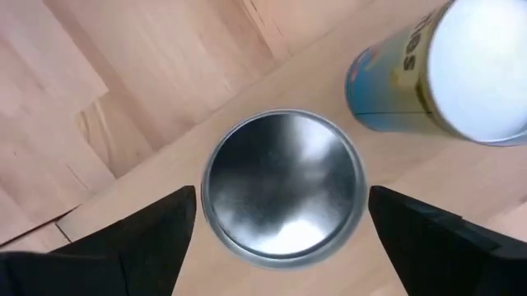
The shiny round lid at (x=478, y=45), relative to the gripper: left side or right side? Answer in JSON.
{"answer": "right"}

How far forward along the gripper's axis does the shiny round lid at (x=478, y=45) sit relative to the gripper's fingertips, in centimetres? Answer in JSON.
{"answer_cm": 1.7}

